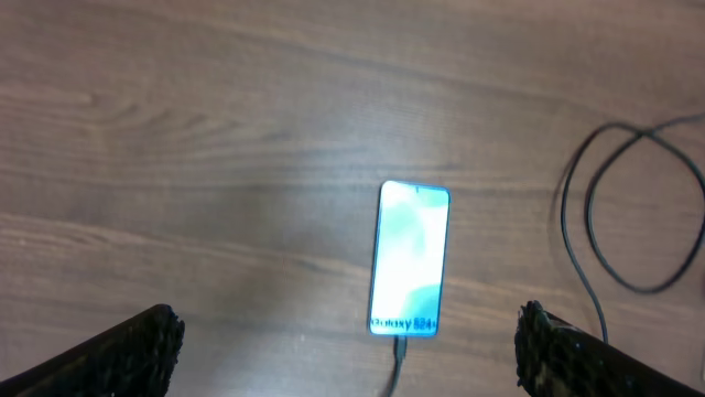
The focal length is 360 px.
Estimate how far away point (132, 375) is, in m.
0.079
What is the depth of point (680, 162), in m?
0.438
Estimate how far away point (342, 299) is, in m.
0.372
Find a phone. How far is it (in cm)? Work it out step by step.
Position in the image: (414, 204)
Endpoints: (402, 335), (416, 184)
Size in the image = sqrt((416 - 402)^2 + (335 - 184)^2) = 152 px
Actual size ≈ 15.9 cm
Distance from the camera = focal length * actual size / size in the image = 360 * 15.9 / 152 = 37.7 cm
